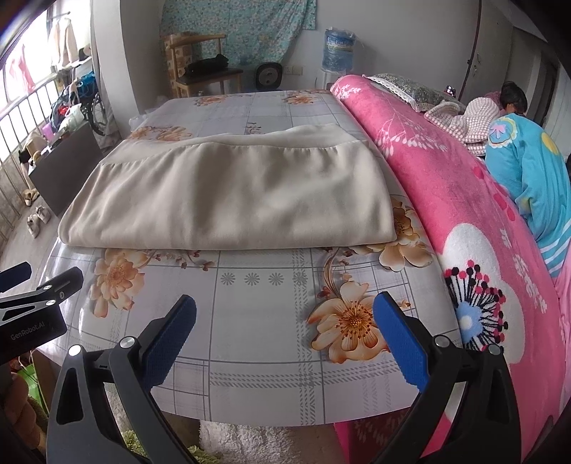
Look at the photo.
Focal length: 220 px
Q1. Need depth of the spot at pixel 434,242 from the camera. I need it in m.
A1. 0.234m

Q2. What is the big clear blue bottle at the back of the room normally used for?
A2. Holding drinking water

Q3. Given 0.1m, is the pink blanket @ 464,200 nearer the camera than that?
A3. No

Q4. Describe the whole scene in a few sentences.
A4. A folded cream cloth lies on a flat surface covered with a flower-printed sheet, with black gripper fingers reaching in from the near edge. A bright pink blanket and other fabrics are heaped along the right side. Behind are a wooden chair and a large water bottle, and a railing with various belongings is on the left.

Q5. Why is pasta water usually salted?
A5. To season the pasta as it cooks

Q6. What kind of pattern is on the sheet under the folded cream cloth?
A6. It has large orange-brown flowers and thin dark lines on a pale background.

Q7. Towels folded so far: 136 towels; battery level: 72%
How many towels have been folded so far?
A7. 136 towels

Q8. What distance separates the spot at pixel 240,307 from the camera, in m?
A8. 0.197m

